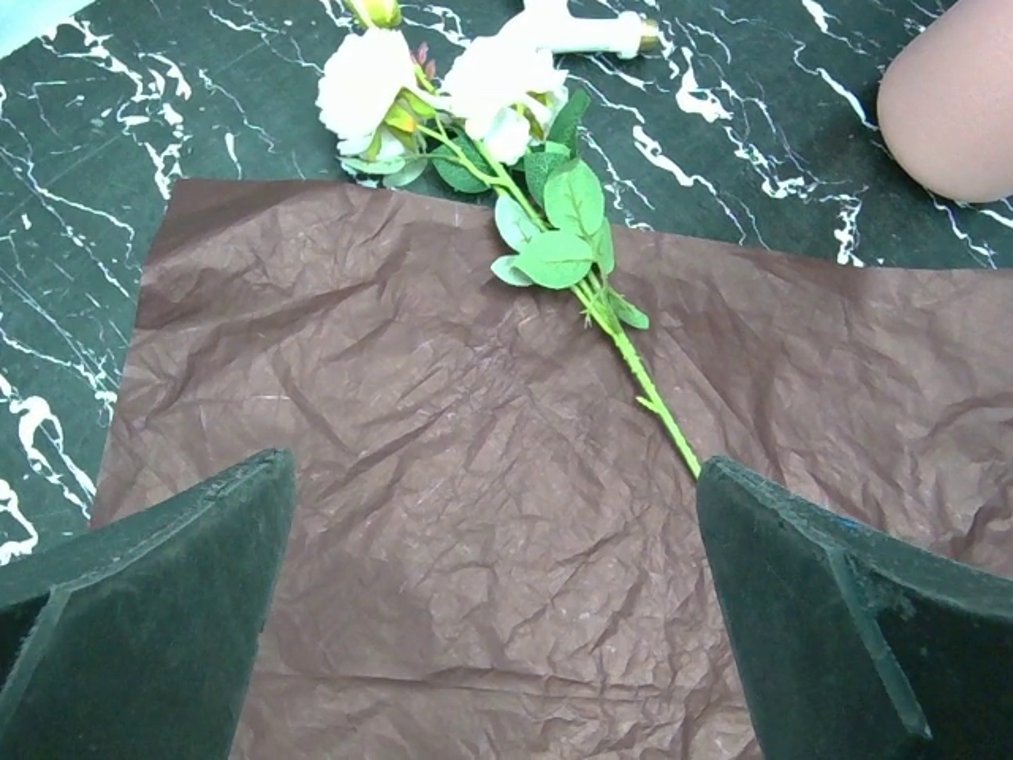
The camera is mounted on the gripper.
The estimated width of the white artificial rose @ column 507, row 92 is 2.5 in.
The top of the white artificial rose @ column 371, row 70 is 2.2 in above the table.
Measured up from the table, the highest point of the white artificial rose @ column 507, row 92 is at 1.9 in.
